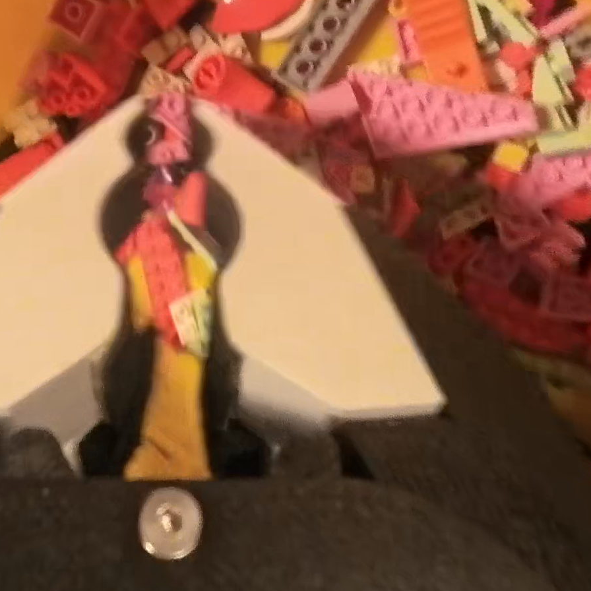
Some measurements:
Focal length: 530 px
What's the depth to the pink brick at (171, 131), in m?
0.175 metres.
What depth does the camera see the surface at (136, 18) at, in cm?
16.1 centimetres.
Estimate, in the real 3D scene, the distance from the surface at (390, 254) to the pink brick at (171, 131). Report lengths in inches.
4.4 inches.
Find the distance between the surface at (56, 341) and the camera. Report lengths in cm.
7.0 centimetres.
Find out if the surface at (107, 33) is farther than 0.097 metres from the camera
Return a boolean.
True
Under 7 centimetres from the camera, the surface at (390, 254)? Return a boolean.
False
